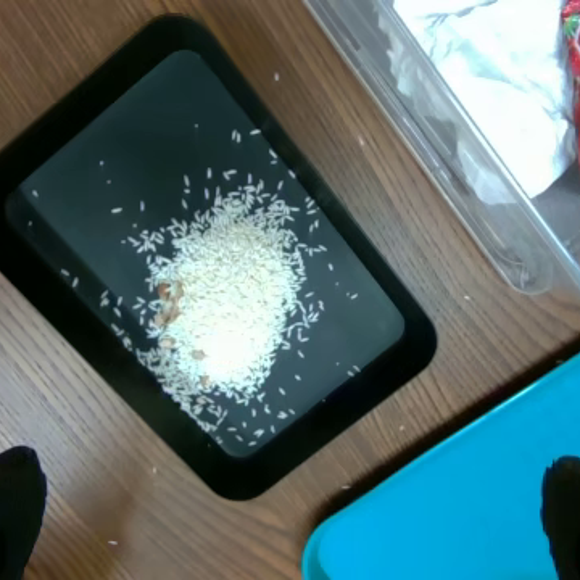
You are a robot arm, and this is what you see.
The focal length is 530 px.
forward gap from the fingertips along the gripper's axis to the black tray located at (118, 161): 28 cm
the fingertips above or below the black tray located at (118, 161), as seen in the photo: below
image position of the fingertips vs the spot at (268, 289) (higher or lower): lower
